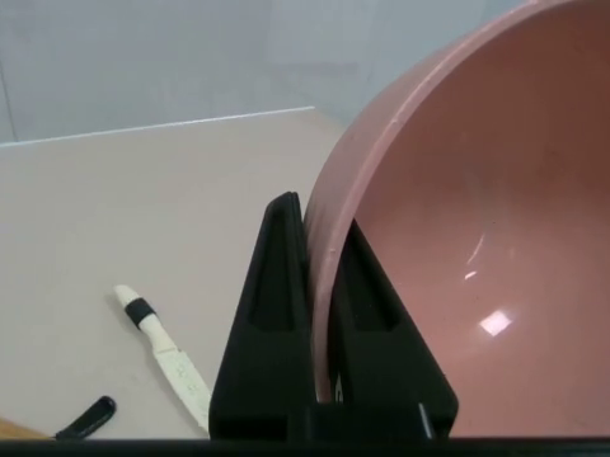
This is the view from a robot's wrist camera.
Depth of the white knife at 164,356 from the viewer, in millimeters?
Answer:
379
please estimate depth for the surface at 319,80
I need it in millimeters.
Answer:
980
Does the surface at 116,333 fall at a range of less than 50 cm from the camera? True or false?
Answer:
true
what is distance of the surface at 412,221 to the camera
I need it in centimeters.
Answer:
14.9
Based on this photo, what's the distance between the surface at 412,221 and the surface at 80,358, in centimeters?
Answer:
34.8
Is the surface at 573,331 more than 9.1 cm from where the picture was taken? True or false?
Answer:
true
